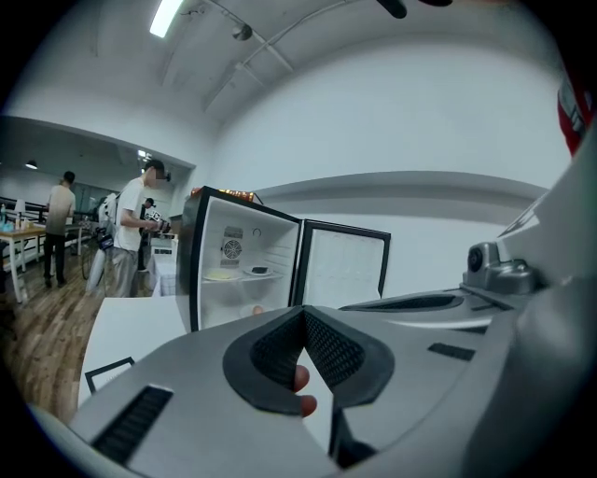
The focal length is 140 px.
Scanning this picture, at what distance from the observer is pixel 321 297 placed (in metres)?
0.59

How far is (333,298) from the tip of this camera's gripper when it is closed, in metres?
0.55

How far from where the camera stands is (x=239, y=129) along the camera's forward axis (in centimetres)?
152.9

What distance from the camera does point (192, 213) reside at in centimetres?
35.1

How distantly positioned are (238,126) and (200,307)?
2.22 metres

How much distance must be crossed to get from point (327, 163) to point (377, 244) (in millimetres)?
483

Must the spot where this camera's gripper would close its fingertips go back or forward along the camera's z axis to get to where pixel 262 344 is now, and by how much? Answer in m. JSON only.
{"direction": "back", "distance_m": 0.048}

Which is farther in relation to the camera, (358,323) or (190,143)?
(190,143)

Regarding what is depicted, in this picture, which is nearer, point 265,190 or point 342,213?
point 342,213

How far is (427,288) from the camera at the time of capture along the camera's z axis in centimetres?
48.5

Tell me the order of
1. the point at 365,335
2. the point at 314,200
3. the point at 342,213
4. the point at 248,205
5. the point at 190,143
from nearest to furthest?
the point at 365,335
the point at 248,205
the point at 342,213
the point at 314,200
the point at 190,143

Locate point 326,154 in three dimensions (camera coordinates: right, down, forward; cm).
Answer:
(14.5, -46.3, 71.4)

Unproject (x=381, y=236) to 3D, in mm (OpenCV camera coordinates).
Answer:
(383, -3, 606)

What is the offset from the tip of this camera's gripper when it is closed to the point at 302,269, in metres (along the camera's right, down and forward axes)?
(0.003, 0.082, 0.477)

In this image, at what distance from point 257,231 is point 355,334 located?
2.260 ft

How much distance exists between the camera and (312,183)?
0.80 meters

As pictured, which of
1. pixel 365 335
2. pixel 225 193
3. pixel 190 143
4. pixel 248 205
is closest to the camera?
pixel 365 335

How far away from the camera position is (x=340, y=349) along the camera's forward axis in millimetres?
64

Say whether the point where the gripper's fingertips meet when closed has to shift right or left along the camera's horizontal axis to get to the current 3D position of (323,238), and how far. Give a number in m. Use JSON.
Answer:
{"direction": "right", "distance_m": 0.092}

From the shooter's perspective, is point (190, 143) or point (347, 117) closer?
point (347, 117)

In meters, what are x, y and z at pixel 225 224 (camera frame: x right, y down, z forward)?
(-0.322, -0.055, 0.563)

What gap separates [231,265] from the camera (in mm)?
599

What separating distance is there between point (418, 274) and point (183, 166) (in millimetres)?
3272

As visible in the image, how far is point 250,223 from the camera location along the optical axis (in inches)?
26.14

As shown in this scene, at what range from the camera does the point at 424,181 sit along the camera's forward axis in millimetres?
492

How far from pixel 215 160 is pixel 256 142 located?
110.5 centimetres

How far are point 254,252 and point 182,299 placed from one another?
38.4 centimetres
